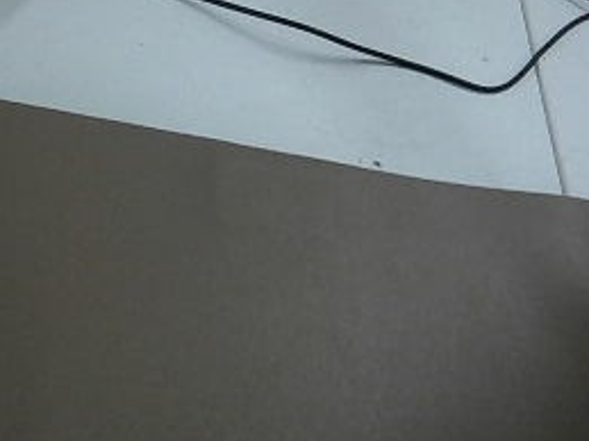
### Which of pixel (362, 162) and pixel (519, 426) is the camera farther from?
pixel (362, 162)

### I'd like to know the distance between pixel (103, 205) and pixel (287, 301).
around 6.4 centimeters

### Quick check: how far is pixel (267, 132) from pixel (519, 426)?
around 22.0 centimeters

### Estimate how far from the lens pixel (287, 301) is.
around 32.7 centimeters

### Estimate how far from the lens pixel (533, 417) is.
around 33.2 centimeters

### Less than 60 centimeters between the lens and pixel (110, 242)?
yes

### Give the depth of pixel (103, 205) relative to the camera.
around 32.4 centimeters

### the depth at pixel (267, 132)?
around 50.6 centimeters

